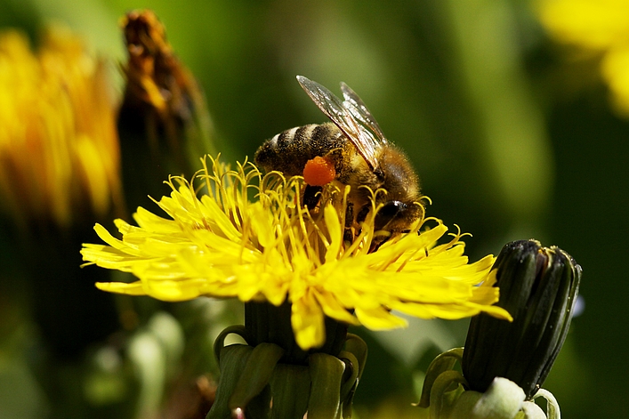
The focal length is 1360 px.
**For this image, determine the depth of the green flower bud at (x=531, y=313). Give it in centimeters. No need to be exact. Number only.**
9

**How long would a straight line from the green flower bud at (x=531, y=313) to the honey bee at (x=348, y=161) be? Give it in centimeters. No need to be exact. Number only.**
2

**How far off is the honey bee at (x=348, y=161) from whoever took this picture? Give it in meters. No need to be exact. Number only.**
0.10

